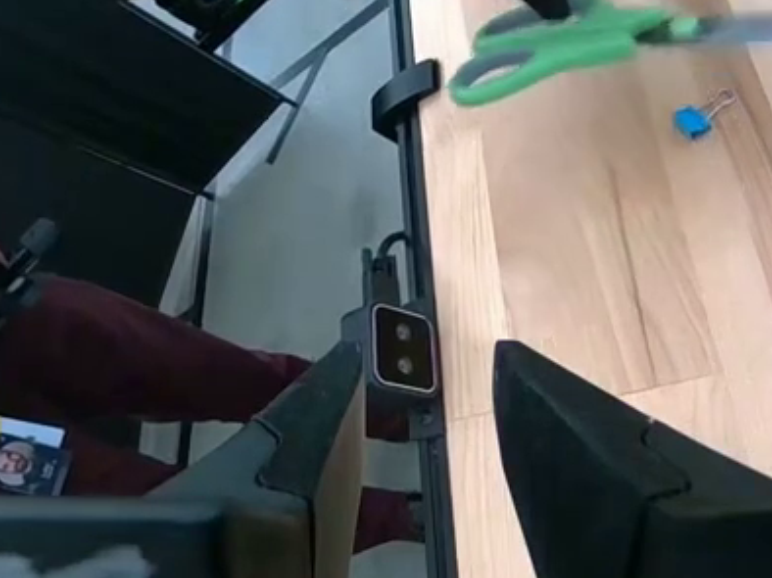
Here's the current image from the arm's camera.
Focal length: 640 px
The forward offset of the blue clip at (694,116) from the gripper's fingertips along the gripper's axis is 190 mm.
The arm brings its fingertips to the scissors at (596,36) by translating the gripper 86 mm right, 49 mm up and 186 mm forward.
Before approaching the blue clip at (694,116), the arm must first move 136 mm right and 15 mm up.
